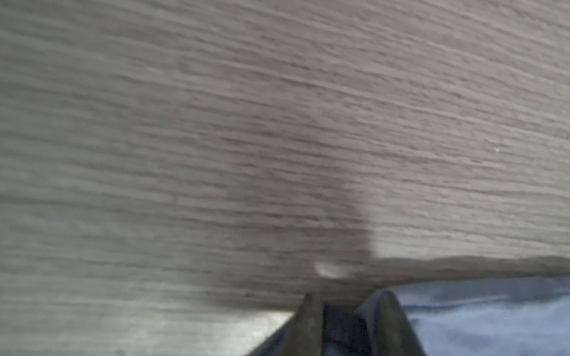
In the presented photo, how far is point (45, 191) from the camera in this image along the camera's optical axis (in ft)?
0.295

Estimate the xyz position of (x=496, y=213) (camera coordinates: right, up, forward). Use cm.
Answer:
(7.9, -1.3, 9.8)

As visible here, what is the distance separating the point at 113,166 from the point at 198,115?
0.99 inches

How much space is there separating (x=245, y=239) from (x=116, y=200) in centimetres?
3.6

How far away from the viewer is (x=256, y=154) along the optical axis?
0.090 m

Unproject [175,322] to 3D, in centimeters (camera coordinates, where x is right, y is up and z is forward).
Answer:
(-3.1, -4.1, 10.2)

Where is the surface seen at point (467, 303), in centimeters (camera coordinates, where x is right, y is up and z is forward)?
(6.5, -4.2, 9.7)

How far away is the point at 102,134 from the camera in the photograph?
0.087 meters

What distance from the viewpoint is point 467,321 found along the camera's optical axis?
0.324 ft

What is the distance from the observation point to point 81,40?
8.1 cm

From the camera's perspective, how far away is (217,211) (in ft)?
0.308

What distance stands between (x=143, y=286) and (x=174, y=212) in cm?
2.3

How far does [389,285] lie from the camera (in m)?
0.104

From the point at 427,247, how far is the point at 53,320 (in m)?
0.114

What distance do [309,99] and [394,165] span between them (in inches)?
1.38

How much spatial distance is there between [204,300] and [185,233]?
22 millimetres

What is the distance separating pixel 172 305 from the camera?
101mm

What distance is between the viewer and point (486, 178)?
3.69 inches
